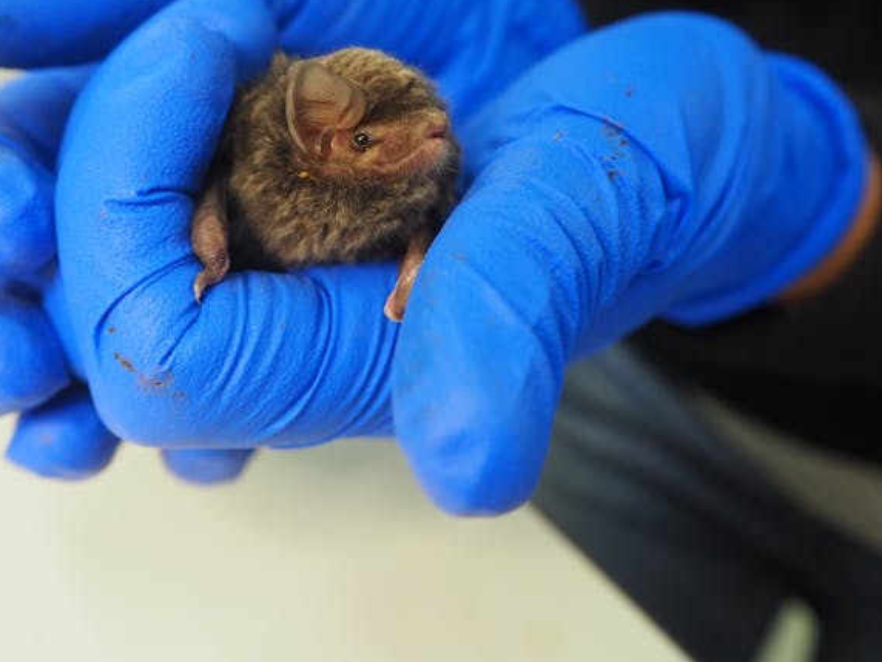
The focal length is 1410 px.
Operator: Is the bat at (327,172) small enough across to fit a 0.02 metres opening? True or false?
Robot: False.
Operator: What is the distance between the camera and the bat at (327,172)?
Robot: 0.199 metres.
